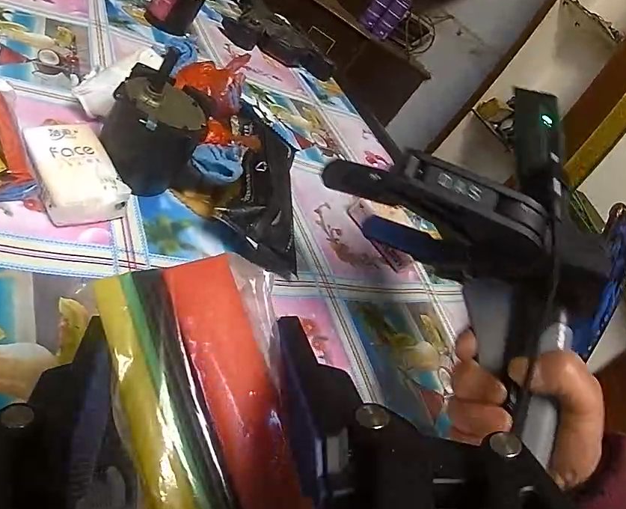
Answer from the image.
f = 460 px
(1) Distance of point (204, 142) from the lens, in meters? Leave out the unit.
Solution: 0.30
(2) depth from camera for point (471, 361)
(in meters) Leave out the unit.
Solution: 0.23
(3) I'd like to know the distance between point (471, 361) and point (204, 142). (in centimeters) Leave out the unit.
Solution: 21
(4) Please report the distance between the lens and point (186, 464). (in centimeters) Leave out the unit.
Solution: 9
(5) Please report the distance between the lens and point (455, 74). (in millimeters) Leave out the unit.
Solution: 1689
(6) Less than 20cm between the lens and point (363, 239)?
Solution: No
